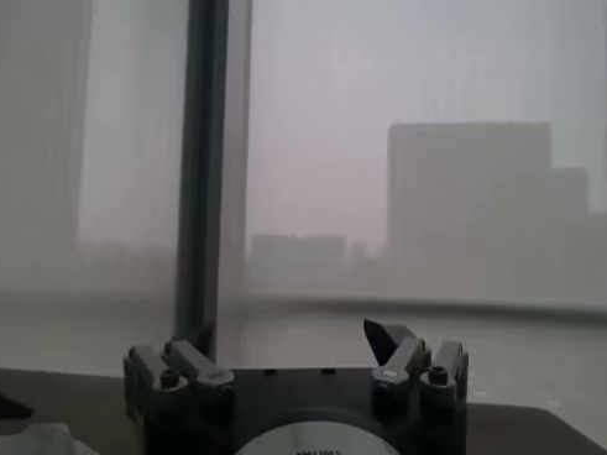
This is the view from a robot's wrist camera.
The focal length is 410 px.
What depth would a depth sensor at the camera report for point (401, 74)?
101.0 centimeters
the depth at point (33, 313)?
93.6 centimeters
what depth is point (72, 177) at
97.6 centimeters
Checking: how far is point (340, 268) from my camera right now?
95.3 centimeters
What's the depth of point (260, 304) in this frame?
94.3 centimeters
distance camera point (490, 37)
101.2 centimeters
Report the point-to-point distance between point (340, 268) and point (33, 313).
75.1 centimeters
